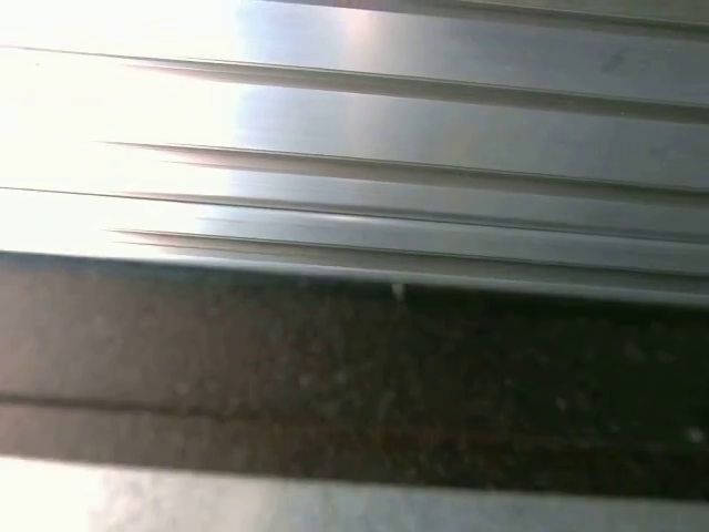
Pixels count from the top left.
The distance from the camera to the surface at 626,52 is 0.20 metres.
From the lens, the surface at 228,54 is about 0.20 metres away.
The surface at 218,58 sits 0.20 metres from the camera.
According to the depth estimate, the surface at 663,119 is 0.20 metres from the camera.
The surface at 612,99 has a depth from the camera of 0.20 metres.
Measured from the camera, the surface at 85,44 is 0.20 metres away.
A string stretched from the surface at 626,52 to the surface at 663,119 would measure 0.04 metres.
